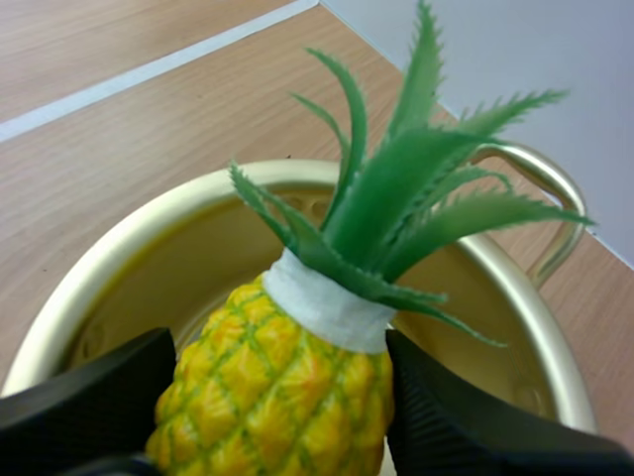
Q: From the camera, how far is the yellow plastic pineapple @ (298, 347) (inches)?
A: 3.2 inches.
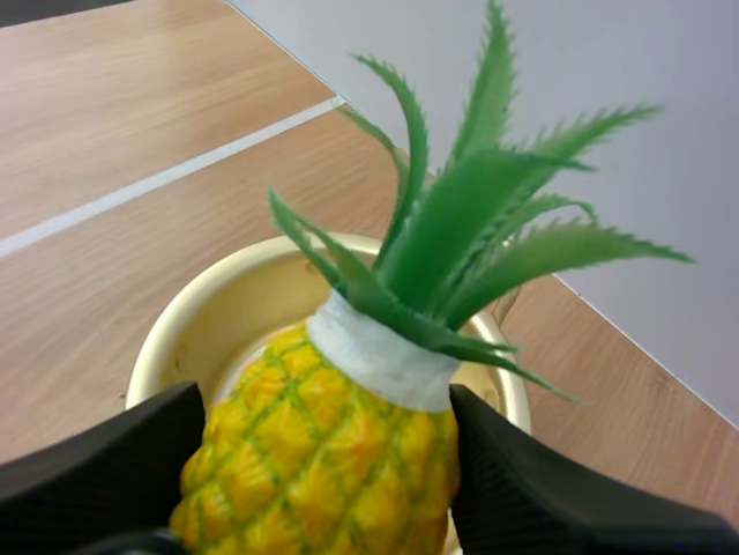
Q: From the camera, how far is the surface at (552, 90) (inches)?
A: 10.2 inches.
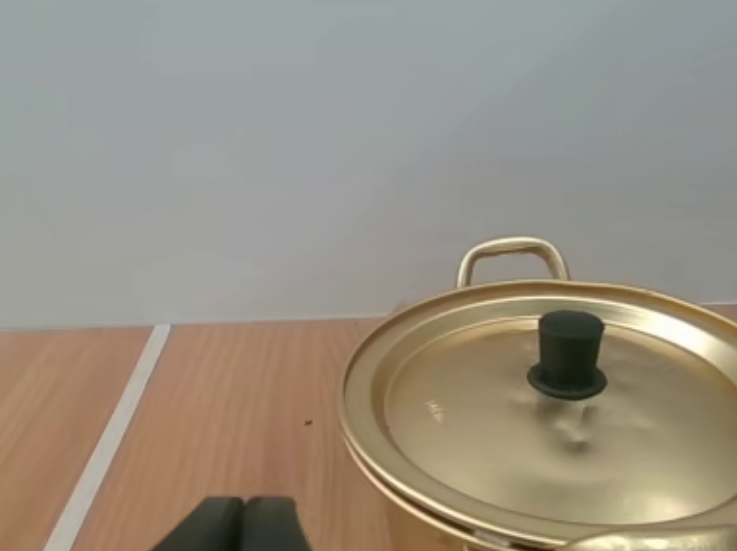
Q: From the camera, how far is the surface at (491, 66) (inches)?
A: 16.6 inches.
